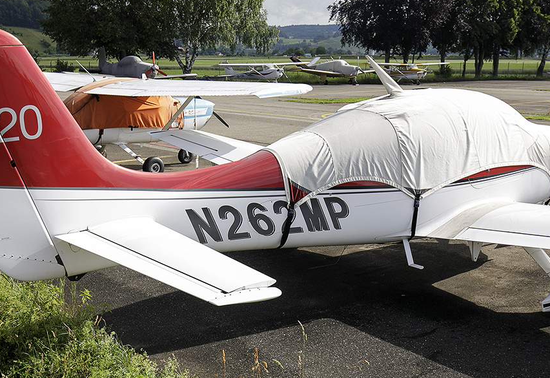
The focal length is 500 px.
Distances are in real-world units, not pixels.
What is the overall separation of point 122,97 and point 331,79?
51.5 m

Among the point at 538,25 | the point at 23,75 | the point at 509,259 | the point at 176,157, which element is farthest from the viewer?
the point at 538,25

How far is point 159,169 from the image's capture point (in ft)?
44.0

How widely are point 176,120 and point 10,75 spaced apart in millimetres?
9203

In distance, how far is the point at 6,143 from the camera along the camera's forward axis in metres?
4.55

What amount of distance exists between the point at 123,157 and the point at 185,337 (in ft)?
38.7

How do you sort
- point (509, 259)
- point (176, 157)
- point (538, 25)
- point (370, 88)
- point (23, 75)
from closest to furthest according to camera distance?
point (23, 75) < point (509, 259) < point (176, 157) < point (370, 88) < point (538, 25)

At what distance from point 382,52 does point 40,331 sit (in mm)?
63452

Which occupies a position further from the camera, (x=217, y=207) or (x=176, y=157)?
(x=176, y=157)

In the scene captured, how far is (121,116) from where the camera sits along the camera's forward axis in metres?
13.6

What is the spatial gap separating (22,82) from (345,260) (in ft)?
16.9

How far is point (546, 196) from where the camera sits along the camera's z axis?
286 inches

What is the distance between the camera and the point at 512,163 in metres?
6.80

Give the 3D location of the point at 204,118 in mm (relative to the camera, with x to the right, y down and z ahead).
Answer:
(-2161, -2150, 15335)

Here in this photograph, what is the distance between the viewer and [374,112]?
254 inches

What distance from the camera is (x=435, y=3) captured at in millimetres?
58494

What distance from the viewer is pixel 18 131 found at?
4574 mm

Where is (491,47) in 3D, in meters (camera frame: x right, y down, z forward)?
(29.05, -18.96, 67.46)

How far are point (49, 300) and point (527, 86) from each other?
54925mm

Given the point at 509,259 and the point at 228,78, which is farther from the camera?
the point at 228,78

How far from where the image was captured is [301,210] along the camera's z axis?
18.9ft

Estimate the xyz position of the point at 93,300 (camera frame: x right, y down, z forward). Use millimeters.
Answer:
(-2309, 1419, 6385)

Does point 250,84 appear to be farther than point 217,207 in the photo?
Yes
